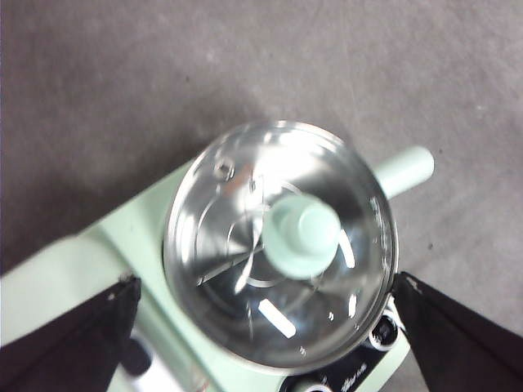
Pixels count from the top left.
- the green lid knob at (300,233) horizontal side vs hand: right
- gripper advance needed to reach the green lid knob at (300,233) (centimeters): 7.5
